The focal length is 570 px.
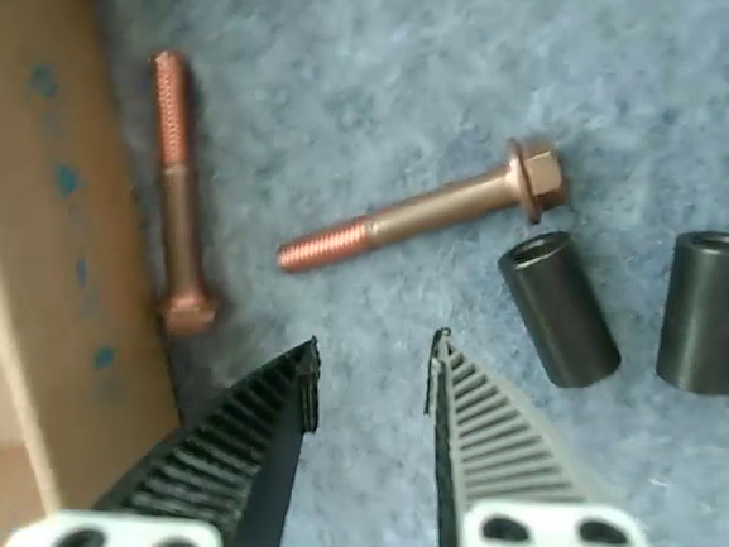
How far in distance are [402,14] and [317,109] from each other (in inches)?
1.22

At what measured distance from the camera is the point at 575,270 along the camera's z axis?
13.4 centimetres

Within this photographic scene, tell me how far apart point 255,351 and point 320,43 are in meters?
0.091

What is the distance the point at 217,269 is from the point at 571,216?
0.326ft

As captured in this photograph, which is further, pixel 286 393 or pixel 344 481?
pixel 344 481

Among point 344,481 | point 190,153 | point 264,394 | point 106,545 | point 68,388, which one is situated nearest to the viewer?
point 106,545

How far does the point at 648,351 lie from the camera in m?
0.148

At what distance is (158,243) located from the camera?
0.559ft

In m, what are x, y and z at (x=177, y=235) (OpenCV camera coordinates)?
(-0.052, -0.011, 0.159)

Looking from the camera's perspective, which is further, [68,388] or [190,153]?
[190,153]

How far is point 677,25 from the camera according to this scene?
12.5 centimetres

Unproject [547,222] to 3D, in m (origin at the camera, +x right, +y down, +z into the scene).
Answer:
(0.046, -0.013, 0.144)

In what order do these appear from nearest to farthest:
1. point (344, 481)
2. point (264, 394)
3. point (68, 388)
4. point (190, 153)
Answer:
point (264, 394), point (68, 388), point (190, 153), point (344, 481)

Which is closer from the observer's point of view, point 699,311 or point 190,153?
point 699,311

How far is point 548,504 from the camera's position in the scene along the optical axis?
80 mm

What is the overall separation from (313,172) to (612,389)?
0.098m

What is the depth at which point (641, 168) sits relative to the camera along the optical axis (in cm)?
13.5

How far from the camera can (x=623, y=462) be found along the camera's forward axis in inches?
6.26

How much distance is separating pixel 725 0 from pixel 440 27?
61 millimetres

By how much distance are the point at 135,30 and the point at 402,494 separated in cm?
15.5

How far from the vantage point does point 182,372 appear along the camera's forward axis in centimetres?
18.2

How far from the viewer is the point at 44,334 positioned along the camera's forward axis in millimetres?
130

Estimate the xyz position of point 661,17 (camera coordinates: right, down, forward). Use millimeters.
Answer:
(65, -56, 125)
